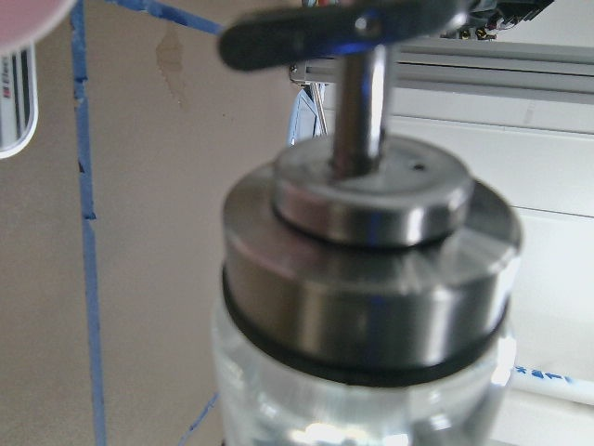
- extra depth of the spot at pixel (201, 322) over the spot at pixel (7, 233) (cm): 23.2
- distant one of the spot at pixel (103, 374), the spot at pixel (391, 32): spot at pixel (103, 374)
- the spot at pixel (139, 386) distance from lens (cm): 34.2
